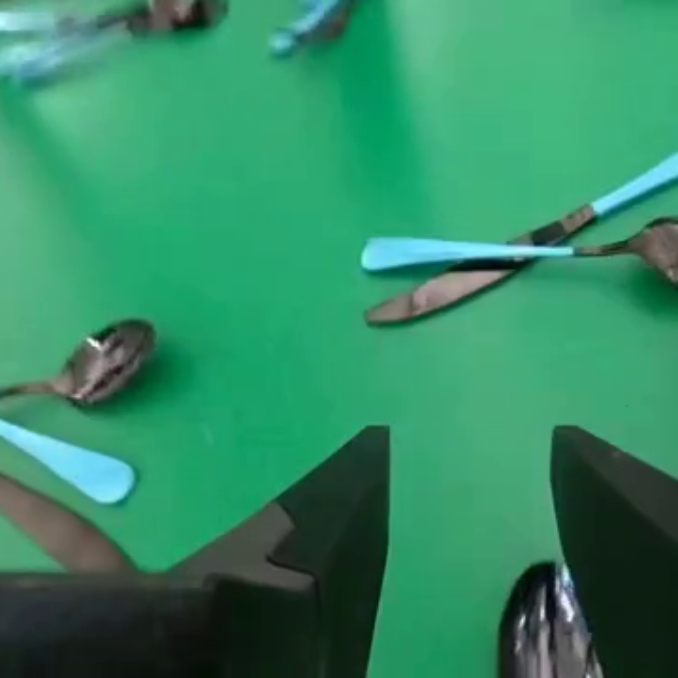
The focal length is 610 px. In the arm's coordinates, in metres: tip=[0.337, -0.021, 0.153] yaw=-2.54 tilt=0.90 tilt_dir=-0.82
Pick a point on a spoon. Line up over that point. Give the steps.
Spoon: pixel (543, 622)
Going straight down, the gripper lands at: (511, 580)
Offset right in the image ≈ 0.011 m
Offset up in the image ≈ -0.017 m
Image right, in the arm's axes = (cos(yaw), sin(yaw)) = (cos(-2.54), sin(-2.54)) = (-0.824, -0.566)
Image up, in the arm's axes = (-sin(yaw), cos(yaw)) = (0.566, -0.824)
Move = offset right * image right + offset up * image up = 0.011 * (-0.824, -0.566) + (-0.017) * (0.566, -0.824) = (-0.019, 0.008) m
Target = tip + move = (0.337, -0.021) + (-0.019, 0.008) = (0.318, -0.013) m
Distance to move = sqrt((-0.019)^2 + 0.008^2) = 0.021 m
Lined up already (within 0.02 m)? 0.021 >= 0.02, so no
